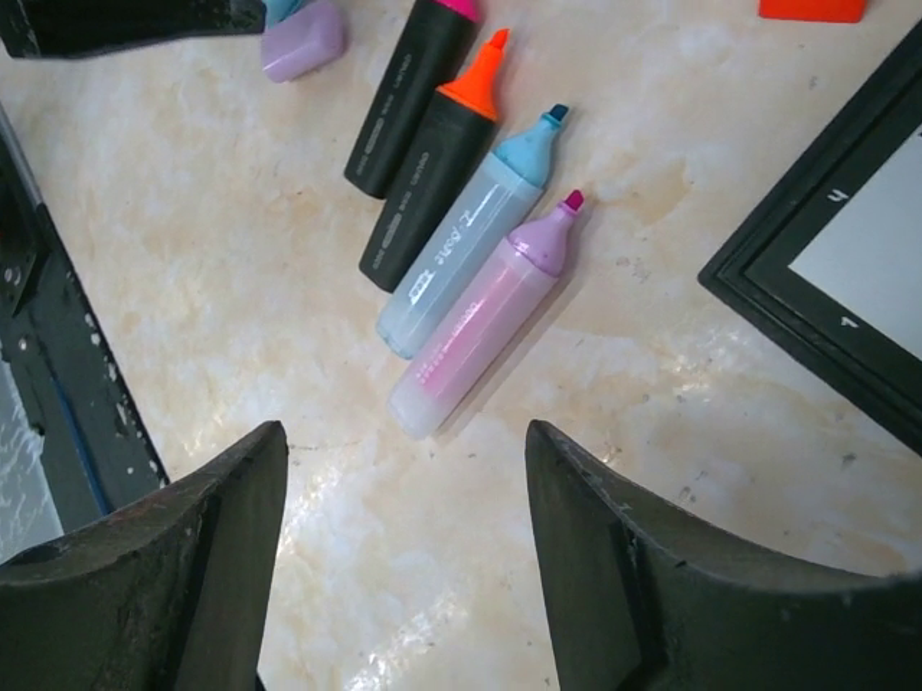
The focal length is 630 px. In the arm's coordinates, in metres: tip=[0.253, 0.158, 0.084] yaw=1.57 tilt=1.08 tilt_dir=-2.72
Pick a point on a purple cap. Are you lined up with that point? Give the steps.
Purple cap: at (307, 39)
Spot straight below the gripper: (545, 424)
Error right in the image ≈ -0.098 m
Error up in the image ≈ 0.159 m
Image right, in the arm's axes = (cos(yaw), sin(yaw)) = (cos(1.57), sin(1.57)) = (0.001, 1.000)
Image up, in the arm's axes = (-sin(yaw), cos(yaw)) = (-1.000, 0.001)
Move = error right · image right + error up · image up = -0.098 · (0.001, 1.000) + 0.159 · (-1.000, 0.001) = (-0.159, -0.098) m
New position = tip + move = (0.253, 0.158) + (-0.159, -0.098) = (0.094, 0.060) m
Length of the move = √((-0.159)² + (-0.098)²) = 0.187 m
Lined up (within 0.02 m)? 0.187 ≥ 0.02, so no
